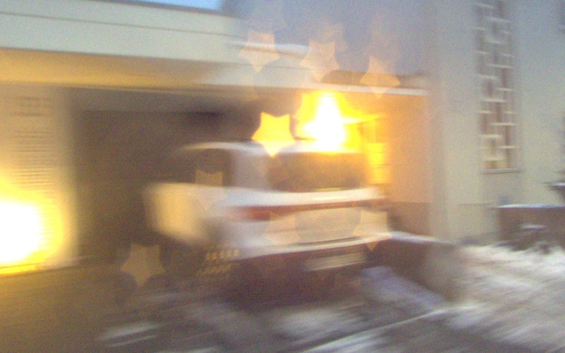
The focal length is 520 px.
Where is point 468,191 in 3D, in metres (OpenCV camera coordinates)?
(3.88, 0.31, 10.59)

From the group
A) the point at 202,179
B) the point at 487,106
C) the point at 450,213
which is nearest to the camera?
the point at 202,179

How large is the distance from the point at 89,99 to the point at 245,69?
262 centimetres

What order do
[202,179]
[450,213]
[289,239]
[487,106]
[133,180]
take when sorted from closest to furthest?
[289,239] → [202,179] → [133,180] → [450,213] → [487,106]

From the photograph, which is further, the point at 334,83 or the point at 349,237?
the point at 334,83

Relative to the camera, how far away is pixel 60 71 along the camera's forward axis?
20.5 ft

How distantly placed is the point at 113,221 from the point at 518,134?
29.0 feet

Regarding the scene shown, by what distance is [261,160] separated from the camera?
5288mm

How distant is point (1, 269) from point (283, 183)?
12.9ft

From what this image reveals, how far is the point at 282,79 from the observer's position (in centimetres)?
784

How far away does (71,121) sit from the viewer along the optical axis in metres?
9.13

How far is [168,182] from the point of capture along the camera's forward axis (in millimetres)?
7475

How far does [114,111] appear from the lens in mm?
9481

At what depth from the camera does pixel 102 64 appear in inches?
231

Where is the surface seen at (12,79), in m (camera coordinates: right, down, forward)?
(-3.34, -1.15, 6.54)

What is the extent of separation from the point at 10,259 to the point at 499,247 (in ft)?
25.2

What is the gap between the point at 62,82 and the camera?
689 centimetres

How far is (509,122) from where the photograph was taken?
1157cm

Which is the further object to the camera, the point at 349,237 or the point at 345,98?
the point at 345,98

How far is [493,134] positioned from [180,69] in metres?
7.59

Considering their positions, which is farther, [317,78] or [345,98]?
[345,98]

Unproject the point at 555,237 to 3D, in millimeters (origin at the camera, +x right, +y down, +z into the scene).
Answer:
(4565, 985, 8428)

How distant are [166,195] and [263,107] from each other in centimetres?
277
